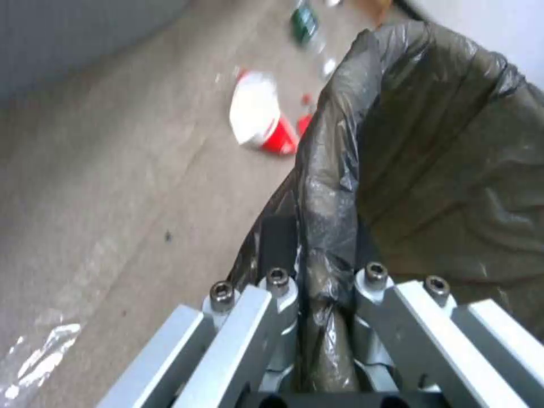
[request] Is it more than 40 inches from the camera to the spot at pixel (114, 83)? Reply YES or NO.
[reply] NO
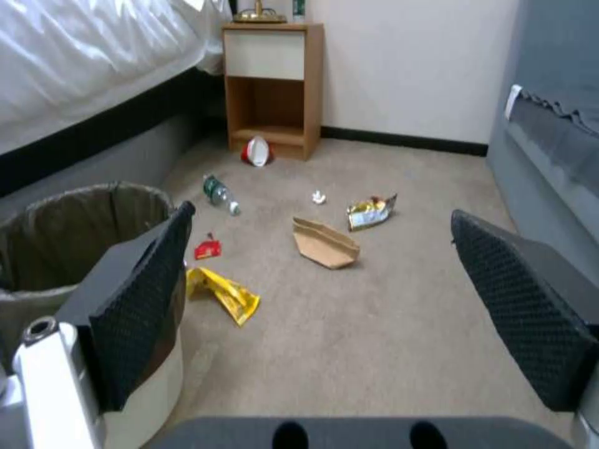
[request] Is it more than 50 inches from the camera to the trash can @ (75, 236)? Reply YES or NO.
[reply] NO
